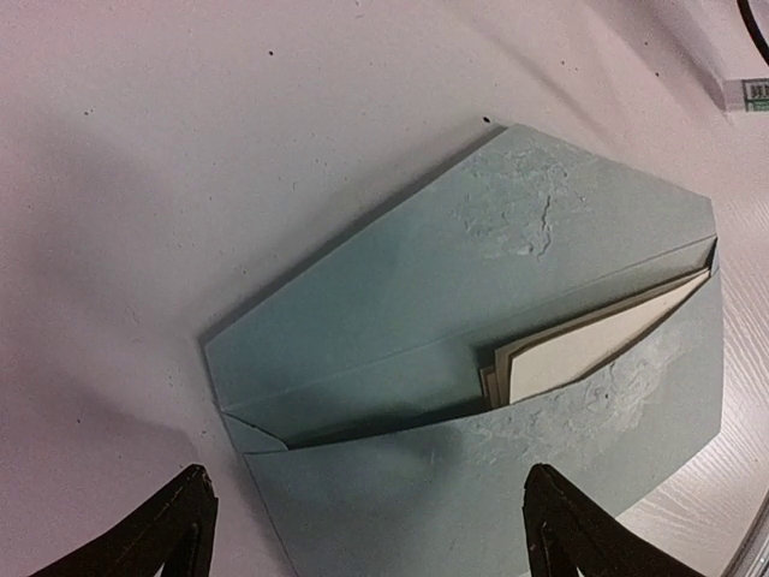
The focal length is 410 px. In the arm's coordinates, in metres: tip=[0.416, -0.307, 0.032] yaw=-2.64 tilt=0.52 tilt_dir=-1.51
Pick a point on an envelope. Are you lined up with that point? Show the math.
Envelope: pixel (388, 474)
Where the gripper would land: (353, 456)
Offset right in the image ≈ 0.012 m
Offset up in the image ≈ -0.008 m
Image right, in the arm's axes = (cos(yaw), sin(yaw)) = (cos(-2.64), sin(-2.64)) = (-0.877, -0.481)
Image up, in the arm's axes = (-sin(yaw), cos(yaw)) = (0.481, -0.877)
Move = offset right × image right + offset up × image up = 0.012 × (-0.877, -0.481) + (-0.008) × (0.481, -0.877) = (-0.014, 0.001) m
Goal = tip + move = (0.416, -0.307) + (-0.014, 0.001) = (0.402, -0.306) m
Length of the move = √((-0.014)² + 0.001²) = 0.014 m
Lined up (within 0.02 m)? 0.014 < 0.02, so yes
